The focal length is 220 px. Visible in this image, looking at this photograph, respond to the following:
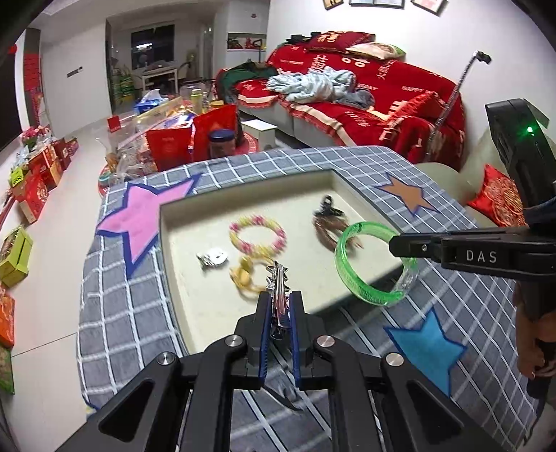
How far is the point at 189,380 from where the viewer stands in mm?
59

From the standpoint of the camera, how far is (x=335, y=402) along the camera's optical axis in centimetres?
4.8

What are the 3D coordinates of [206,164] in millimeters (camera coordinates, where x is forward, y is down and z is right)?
(424, -127, -145)

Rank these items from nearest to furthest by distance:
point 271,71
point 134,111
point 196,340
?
point 196,340 < point 134,111 < point 271,71

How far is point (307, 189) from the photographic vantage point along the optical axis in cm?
37.4

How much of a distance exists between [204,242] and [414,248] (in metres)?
0.238

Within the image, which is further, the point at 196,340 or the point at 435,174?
the point at 435,174

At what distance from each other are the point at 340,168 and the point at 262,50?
3.911m

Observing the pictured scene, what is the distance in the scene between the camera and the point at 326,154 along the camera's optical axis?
50.8 cm

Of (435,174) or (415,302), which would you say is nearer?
(415,302)

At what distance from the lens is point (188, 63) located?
403.1 centimetres

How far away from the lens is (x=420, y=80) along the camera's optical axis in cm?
112.0

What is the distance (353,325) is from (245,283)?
12.6cm

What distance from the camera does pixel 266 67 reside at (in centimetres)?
243.6

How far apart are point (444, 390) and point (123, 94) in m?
6.209

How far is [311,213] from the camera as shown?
1.096ft

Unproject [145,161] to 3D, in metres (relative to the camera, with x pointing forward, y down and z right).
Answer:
(0.675, -0.238, -0.474)

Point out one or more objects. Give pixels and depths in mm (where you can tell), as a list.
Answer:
- pink-and-yellow bead bracelet (257, 234)
- cream tray (192, 294): 222 mm
- green bangle (354, 279)
- silver star hair clip (278, 283): 132 mm
